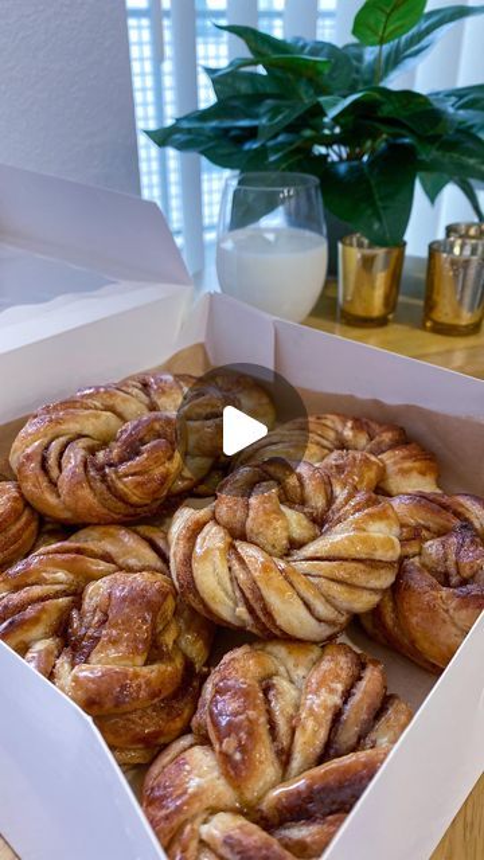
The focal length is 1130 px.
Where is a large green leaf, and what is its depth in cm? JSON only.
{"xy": [299, 49], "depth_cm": 92.1}
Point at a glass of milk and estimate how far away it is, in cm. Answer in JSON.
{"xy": [273, 242], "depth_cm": 81.2}
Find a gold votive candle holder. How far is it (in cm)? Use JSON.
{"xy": [367, 280], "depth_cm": 84.5}
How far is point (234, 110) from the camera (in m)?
0.885
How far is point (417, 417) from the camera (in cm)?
67.3
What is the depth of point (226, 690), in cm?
53.0
